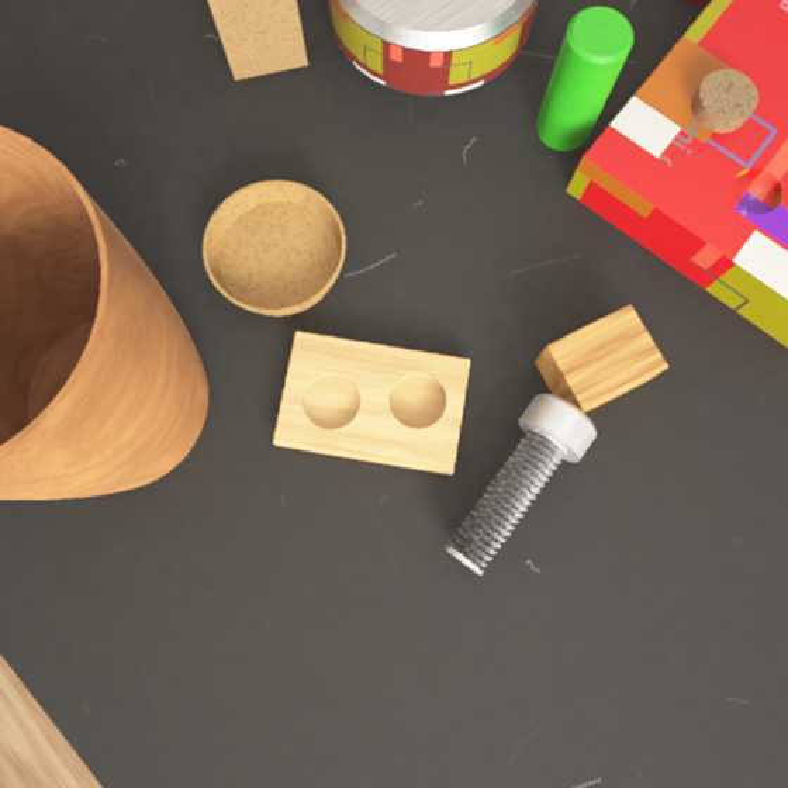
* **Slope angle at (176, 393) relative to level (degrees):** 86
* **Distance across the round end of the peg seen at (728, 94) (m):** 0.021
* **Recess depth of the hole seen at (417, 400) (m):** 0.007
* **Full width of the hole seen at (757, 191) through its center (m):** 0.018
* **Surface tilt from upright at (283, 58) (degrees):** 0
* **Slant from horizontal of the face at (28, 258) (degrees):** 85
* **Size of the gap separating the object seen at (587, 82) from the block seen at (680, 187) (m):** 0.006
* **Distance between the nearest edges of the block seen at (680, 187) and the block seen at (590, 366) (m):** 0.034
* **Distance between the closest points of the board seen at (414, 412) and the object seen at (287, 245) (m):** 0.007
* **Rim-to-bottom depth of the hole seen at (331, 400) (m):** 0.003
